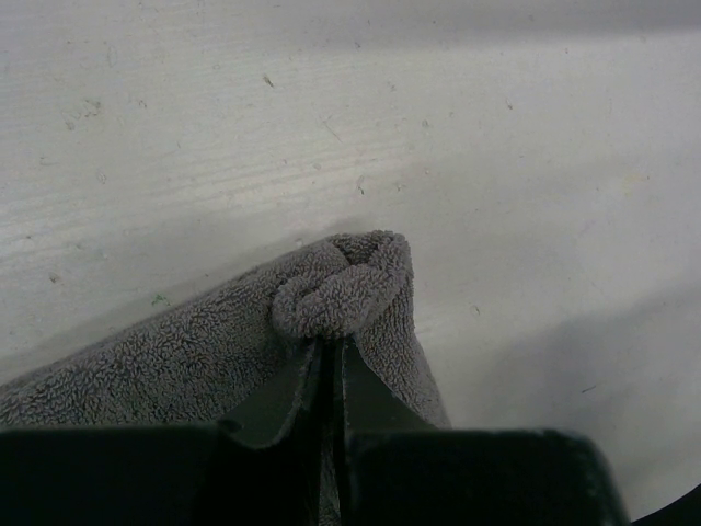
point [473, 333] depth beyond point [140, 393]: 5.3 centimeters.
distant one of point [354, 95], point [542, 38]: Point [542, 38].
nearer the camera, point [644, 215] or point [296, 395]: Point [296, 395].
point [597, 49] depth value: 20.5 centimeters.
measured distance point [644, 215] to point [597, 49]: 8.7 centimeters.
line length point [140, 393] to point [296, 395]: 8.0 centimeters.
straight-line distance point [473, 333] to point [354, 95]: 11.5 centimeters.
